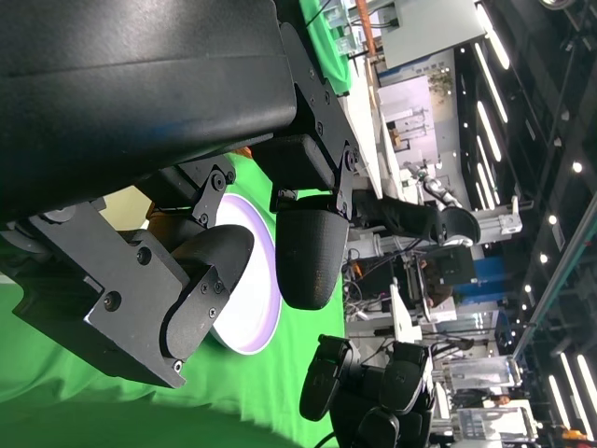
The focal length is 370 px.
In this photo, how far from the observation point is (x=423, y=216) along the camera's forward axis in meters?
2.04

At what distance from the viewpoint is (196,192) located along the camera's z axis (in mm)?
141

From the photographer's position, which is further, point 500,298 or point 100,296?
point 500,298

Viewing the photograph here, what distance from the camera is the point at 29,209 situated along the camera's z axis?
0.06 m

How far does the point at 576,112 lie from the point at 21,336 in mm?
5483

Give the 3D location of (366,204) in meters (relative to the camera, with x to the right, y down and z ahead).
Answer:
(0.361, -0.119, 2.177)

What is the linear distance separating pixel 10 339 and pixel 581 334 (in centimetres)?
636.4

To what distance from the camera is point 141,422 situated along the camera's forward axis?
1.079 feet

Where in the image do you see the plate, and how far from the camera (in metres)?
(248, 308), 0.480 metres

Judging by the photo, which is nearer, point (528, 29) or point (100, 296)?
point (100, 296)

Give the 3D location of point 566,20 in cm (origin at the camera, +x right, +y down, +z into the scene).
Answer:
(293.2, -229.6, 404.9)

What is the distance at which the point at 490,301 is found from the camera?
5.97 meters

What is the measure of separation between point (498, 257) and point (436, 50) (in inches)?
215.18

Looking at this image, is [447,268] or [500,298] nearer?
[447,268]

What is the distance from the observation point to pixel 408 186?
119.15 inches

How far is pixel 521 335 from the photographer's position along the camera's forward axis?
18.992ft

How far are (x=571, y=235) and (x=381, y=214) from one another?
14.338 ft

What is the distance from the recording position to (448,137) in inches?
222.71
